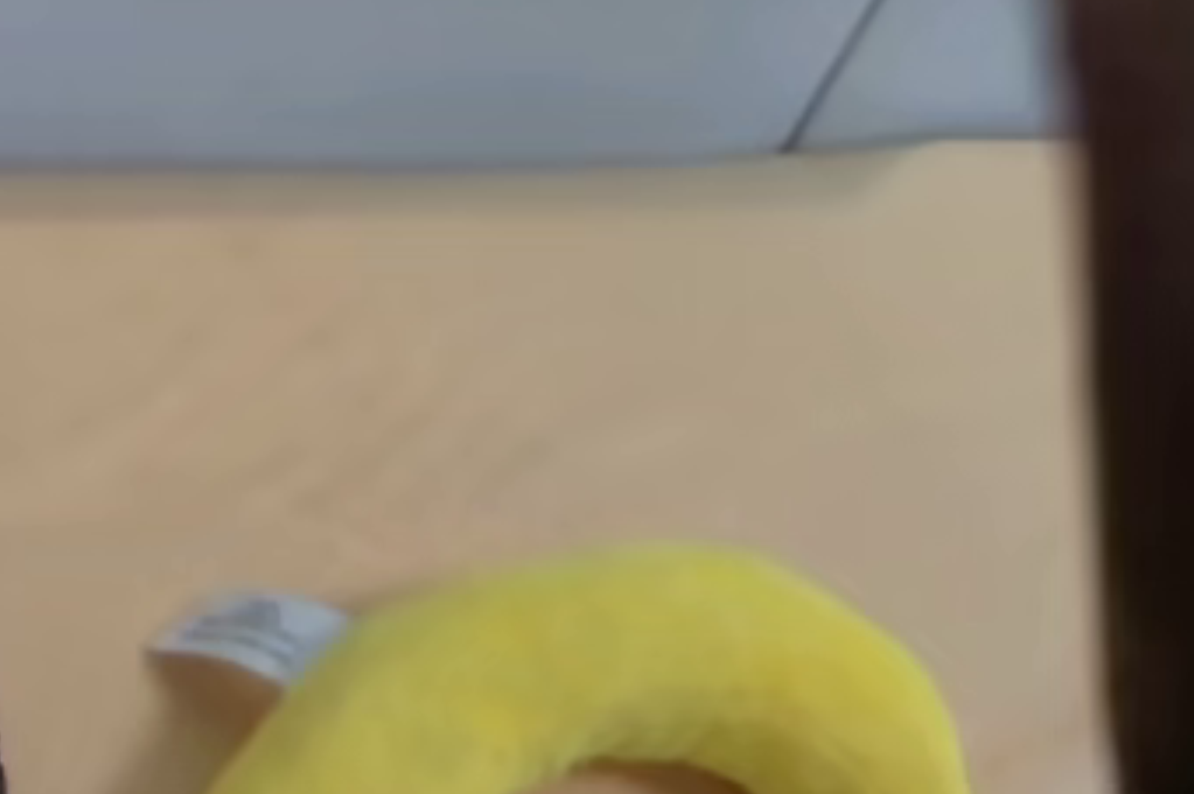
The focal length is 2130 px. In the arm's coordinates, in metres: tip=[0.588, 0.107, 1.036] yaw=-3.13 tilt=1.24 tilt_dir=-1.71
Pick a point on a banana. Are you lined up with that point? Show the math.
Banana: pixel (565, 729)
Where the gripper would land if lowered vertically: below the image
Error right in the image ~ 0.047 m
Error up in the image ~ 0.165 m
Image right, in the arm's axes = (cos(yaw), sin(yaw)) = (cos(-3.13), sin(-3.13)) = (-1.000, -0.012)
Image up, in the arm's axes = (-sin(yaw), cos(yaw)) = (0.012, -1.000)
Move = error right * image right + error up * image up = 0.047 * (-1.000, -0.012) + 0.165 * (0.012, -1.000) = (-0.045, -0.166) m
Goal = tip + move = (0.588, 0.107) + (-0.045, -0.166) = (0.543, -0.059) m
Distance to move = sqrt((-0.045)**2 + (-0.166)**2) = 0.172 m
Lined up (within 0.02 m)? 0.172 >= 0.02, so no
